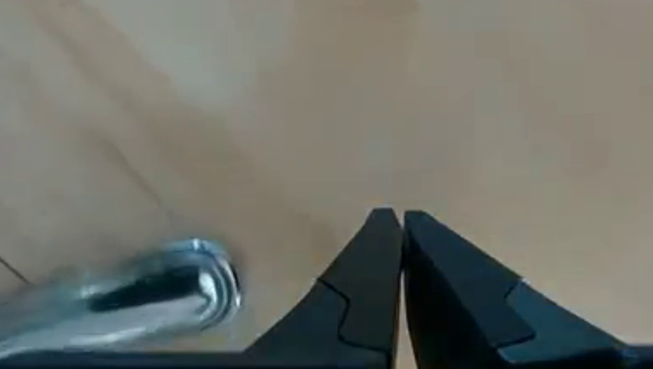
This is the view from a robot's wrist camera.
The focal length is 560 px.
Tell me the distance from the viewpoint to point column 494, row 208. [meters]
0.118m.

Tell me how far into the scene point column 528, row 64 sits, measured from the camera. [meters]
0.112m.

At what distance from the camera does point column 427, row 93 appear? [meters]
0.114m.

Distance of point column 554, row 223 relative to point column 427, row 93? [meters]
0.040m.

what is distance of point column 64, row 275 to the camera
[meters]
0.123m.

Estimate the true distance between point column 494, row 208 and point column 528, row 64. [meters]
0.031m.

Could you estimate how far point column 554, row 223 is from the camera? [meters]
0.119m.

